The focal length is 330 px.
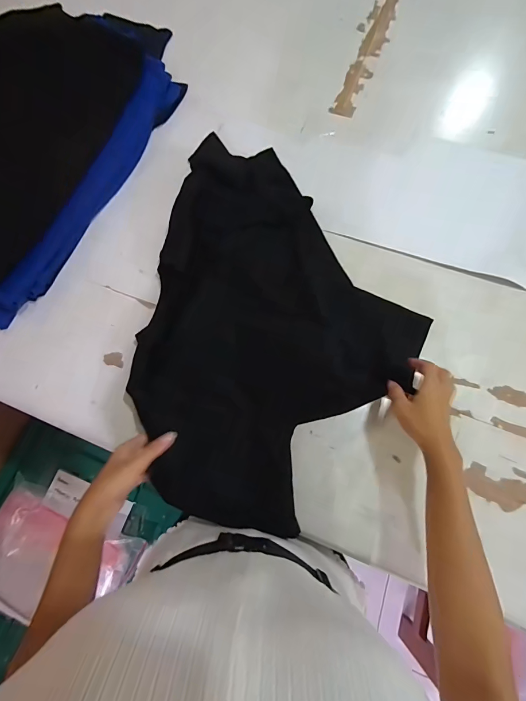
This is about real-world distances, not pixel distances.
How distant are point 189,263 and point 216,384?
201 mm

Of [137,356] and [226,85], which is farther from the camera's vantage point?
[226,85]

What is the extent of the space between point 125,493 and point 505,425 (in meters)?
0.495

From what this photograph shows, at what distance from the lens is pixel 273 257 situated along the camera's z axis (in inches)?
20.73

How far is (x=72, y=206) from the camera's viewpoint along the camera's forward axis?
0.575m

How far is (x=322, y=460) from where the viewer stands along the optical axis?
0.451m

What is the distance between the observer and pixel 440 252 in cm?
54.3

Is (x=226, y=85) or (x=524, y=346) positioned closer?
(x=524, y=346)

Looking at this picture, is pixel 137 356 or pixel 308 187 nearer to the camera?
pixel 137 356

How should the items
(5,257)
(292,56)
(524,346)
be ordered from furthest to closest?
(292,56) > (5,257) > (524,346)

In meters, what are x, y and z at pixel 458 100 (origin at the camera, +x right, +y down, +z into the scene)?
(0.390, -0.499, 0.666)

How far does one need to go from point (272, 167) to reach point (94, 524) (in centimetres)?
59.6

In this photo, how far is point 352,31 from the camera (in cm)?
73.8

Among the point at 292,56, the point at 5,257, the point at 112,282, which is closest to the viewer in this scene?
the point at 112,282

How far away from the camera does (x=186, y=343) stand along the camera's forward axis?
488 mm

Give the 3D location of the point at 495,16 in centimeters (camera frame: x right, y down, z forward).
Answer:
(53.3, -76.7, 76.6)

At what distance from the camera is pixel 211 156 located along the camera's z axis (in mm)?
570

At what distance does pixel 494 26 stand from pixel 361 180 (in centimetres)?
56.4

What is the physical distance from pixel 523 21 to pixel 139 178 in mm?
930

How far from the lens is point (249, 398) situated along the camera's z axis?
473 mm

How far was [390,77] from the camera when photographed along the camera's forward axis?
2.260 feet

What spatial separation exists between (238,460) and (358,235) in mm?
414

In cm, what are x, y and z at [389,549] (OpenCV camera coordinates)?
(15.5, 24.3, 41.1)
